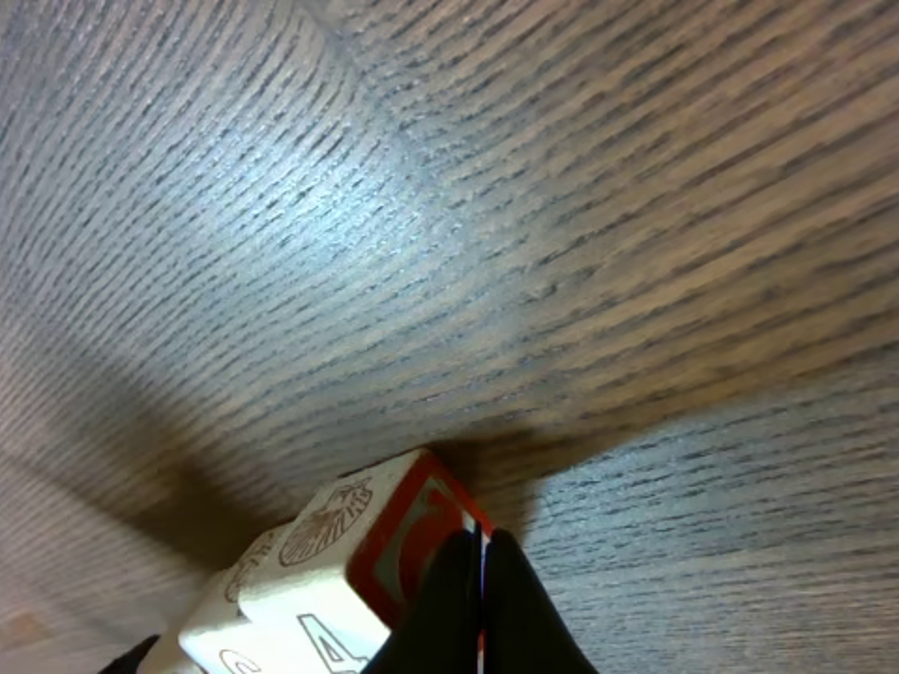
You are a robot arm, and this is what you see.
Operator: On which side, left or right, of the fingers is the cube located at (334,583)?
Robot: Left
